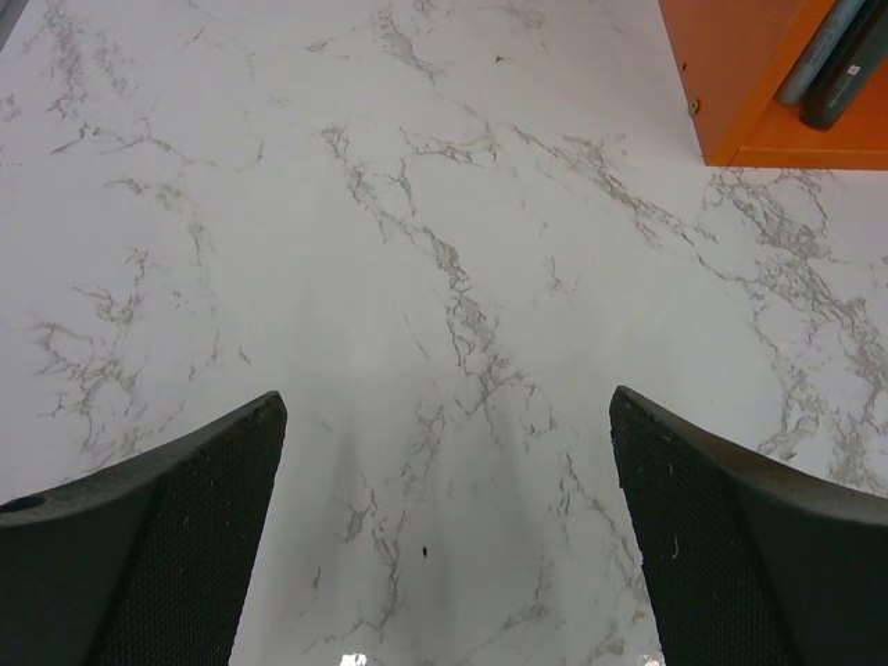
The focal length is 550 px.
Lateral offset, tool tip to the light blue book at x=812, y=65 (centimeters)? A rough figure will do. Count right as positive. 18
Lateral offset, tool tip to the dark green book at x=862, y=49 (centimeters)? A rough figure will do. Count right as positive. 19
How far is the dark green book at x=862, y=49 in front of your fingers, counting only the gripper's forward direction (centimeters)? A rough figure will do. 17
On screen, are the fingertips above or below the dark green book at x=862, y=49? below
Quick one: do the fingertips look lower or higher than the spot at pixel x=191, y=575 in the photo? higher
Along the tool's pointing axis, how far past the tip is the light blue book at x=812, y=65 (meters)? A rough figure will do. 0.19
